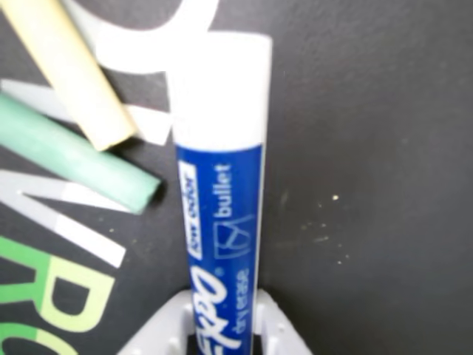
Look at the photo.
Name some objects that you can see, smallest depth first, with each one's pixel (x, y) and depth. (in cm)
- yellow chalk stick: [43, 26], 4.6 cm
- green chalk stick: [26, 132], 5.3 cm

